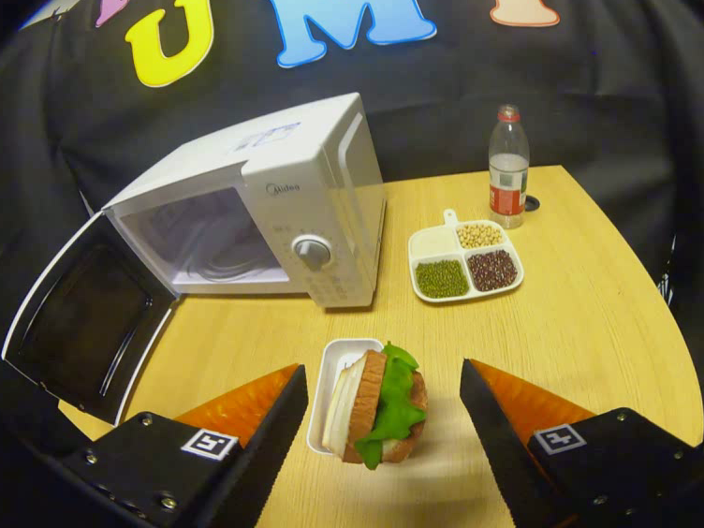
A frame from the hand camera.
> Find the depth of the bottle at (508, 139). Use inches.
14.8 in
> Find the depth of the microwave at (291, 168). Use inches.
9.9 in
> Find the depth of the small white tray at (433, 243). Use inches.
18.1 in
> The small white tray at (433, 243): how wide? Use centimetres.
15.8 cm
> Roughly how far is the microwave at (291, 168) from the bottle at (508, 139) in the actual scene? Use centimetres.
30.4 cm
